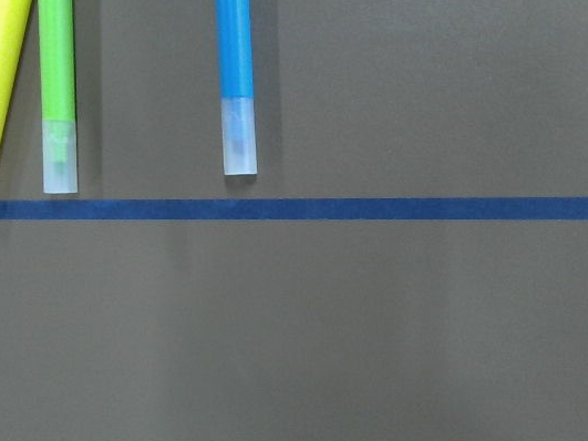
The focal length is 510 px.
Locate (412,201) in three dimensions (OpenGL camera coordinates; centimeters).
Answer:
(5.5, 0.9, -23.6)

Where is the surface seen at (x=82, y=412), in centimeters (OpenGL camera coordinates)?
(-11.1, -10.1, -26.9)

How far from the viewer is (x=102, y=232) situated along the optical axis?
258 millimetres

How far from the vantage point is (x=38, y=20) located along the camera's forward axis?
0.252 meters

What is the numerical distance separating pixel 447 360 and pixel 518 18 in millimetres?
158

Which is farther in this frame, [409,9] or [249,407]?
[249,407]

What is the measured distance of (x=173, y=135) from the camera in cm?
24.9

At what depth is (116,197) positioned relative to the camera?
0.256 meters

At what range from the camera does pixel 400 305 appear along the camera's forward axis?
0.792 ft

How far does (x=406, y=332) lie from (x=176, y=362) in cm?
11.5

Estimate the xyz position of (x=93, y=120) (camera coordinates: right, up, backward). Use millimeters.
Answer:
(-100, 50, -254)

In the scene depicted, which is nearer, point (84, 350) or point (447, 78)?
point (447, 78)

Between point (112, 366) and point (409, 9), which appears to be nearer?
point (409, 9)

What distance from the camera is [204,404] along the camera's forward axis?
0.850 feet

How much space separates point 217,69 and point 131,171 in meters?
0.066

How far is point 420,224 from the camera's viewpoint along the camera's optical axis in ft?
0.777

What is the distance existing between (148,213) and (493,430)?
0.194 meters

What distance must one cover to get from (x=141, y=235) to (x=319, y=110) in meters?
0.108

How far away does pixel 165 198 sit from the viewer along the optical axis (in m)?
0.252

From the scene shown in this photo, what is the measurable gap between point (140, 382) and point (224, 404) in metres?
0.045

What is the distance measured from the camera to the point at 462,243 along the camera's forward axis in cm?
23.5
